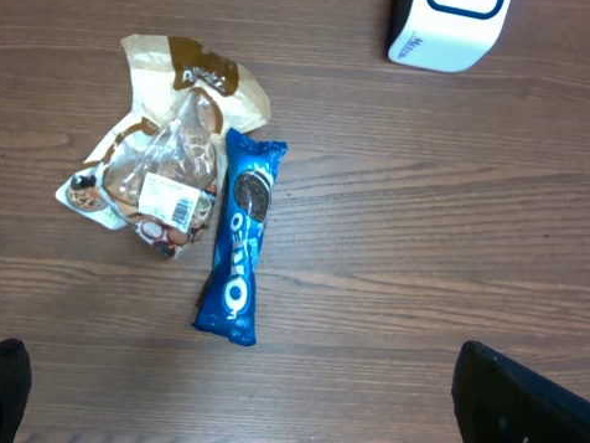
Say the white scanner is blown rightward. Does it drift toward the edge or the middle of the image?
the edge
If the picture loses rows of pixels from its bottom, does the white scanner outlast the blue Oreo pack?
yes
If the wrist camera rolled 180 degrees about its lens axis, on which side of the white scanner would the blue Oreo pack appear, left or right?
right
